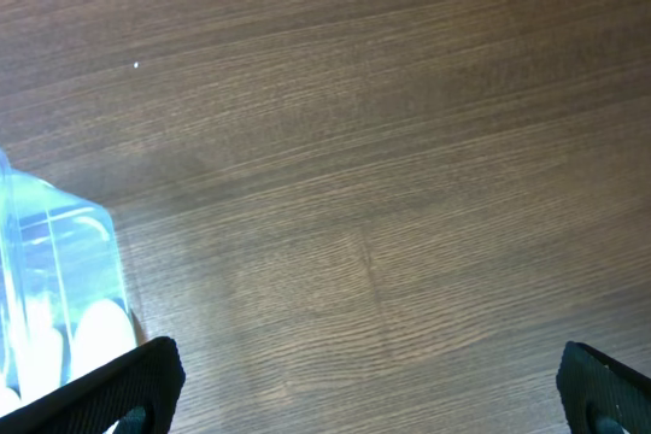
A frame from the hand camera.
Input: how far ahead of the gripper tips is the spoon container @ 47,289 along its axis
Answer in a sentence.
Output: The gripper's remaining advance to be level with the spoon container @ 47,289 is 15.1 cm.
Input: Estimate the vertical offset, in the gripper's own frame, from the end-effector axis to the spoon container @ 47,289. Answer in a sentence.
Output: The TCP, moving up or down in gripper coordinates to center on the spoon container @ 47,289, needs to go 8.9 cm down.
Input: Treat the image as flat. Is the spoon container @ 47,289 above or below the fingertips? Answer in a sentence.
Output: The spoon container @ 47,289 appears above the fingertips in the image.
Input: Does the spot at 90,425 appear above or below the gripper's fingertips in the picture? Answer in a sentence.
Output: The spot at 90,425 appears below the gripper's fingertips in the picture.
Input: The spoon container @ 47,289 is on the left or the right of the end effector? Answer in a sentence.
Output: Relative to my fingers, the spoon container @ 47,289 is on my left.
